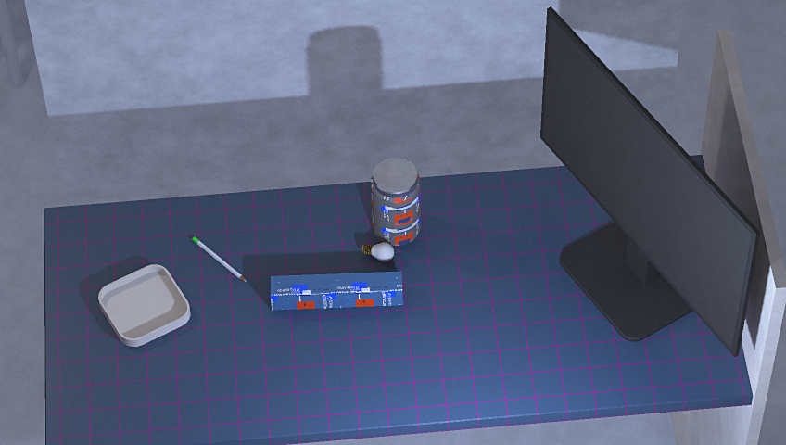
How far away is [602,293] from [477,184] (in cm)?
31.5

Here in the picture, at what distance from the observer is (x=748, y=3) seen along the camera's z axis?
555.1cm

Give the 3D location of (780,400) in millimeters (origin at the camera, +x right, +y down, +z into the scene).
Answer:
(782, 358, 4918)

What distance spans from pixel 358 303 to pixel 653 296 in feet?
1.625

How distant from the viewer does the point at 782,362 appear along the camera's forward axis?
4.972 metres

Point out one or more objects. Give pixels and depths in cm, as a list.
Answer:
- bulb (379, 251): 412.5 cm
- tray (144, 305): 409.9 cm

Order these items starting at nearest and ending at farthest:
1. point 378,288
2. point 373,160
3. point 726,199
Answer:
point 726,199 < point 378,288 < point 373,160

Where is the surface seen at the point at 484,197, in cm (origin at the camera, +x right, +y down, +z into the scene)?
(15.8, -4.4, 422.7)

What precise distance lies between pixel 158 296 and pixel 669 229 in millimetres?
871

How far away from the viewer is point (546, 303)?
4.092 meters

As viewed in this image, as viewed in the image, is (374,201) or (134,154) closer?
(374,201)

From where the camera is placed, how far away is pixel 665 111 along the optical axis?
470.0 centimetres

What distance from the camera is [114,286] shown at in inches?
161.93

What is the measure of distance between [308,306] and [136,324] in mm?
288

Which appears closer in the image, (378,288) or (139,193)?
(378,288)

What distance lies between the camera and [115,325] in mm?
4055

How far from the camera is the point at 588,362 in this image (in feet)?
13.194

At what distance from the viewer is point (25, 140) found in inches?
210.46
